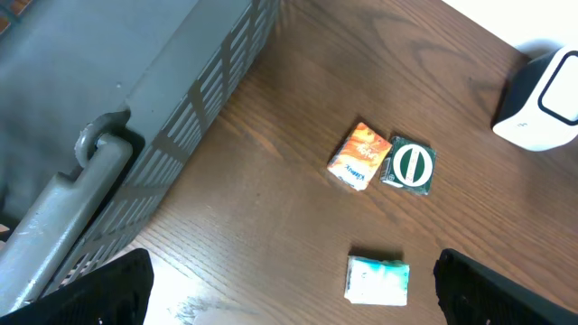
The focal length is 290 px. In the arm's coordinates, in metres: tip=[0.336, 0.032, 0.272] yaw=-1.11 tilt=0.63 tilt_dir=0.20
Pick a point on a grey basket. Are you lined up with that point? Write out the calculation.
Grey basket: at (175, 96)
Spot straight below the gripper: (247, 223)
Gap right in the picture ≈ -0.055 m
Gap up in the picture ≈ 0.084 m
Picture right, in the arm's axes = (cos(yaw), sin(yaw)) = (cos(-1.11), sin(-1.11)) = (0.445, -0.896)
Picture up, in the arm's axes = (-sin(yaw), cos(yaw)) = (0.896, 0.445)
Move = gap right * picture right + gap up * picture up = -0.055 * (0.445, -0.896) + 0.084 * (0.896, 0.445) = (0.051, 0.087) m
Target = tip + move = (0.336, 0.032) + (0.051, 0.087) = (0.387, 0.119) m
Distance to move = sqrt(0.051^2 + 0.087^2) = 0.101 m
Lined up (within 0.02 m)? 0.101 >= 0.02, so no
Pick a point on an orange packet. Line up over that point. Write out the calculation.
Orange packet: at (354, 165)
Spot straight below the gripper: (247, 223)
Gap right in the picture ≈ 0.128 m
Gap up in the picture ≈ 0.074 m
Picture right, in the arm's axes = (cos(yaw), sin(yaw)) = (cos(-1.11), sin(-1.11)) = (0.445, -0.896)
Picture up, in the arm's axes = (-sin(yaw), cos(yaw)) = (0.896, 0.445)
Move = gap right * picture right + gap up * picture up = 0.128 * (0.445, -0.896) + 0.074 * (0.896, 0.445) = (0.123, -0.082) m
Target = tip + move = (0.336, 0.032) + (0.123, -0.082) = (0.459, -0.050) m
Distance to move = sqrt(0.123^2 + (-0.082)^2) = 0.148 m
Lined up to begin with (within 0.02 m)? 0.148 >= 0.02, so no
